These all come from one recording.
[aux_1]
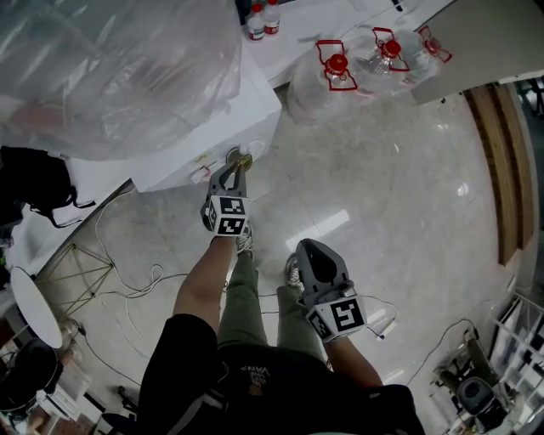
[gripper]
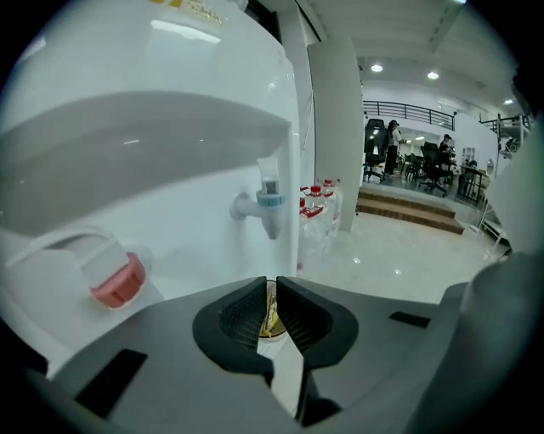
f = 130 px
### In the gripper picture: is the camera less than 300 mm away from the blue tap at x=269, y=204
Yes.

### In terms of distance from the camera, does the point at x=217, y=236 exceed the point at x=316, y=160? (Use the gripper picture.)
No.

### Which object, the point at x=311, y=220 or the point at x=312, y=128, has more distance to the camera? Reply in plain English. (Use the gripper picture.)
Between the point at x=311, y=220 and the point at x=312, y=128, the greater distance from the camera belongs to the point at x=312, y=128.

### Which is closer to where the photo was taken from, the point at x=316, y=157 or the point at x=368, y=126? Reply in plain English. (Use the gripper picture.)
Of the point at x=316, y=157 and the point at x=368, y=126, the lower depth value goes to the point at x=316, y=157.

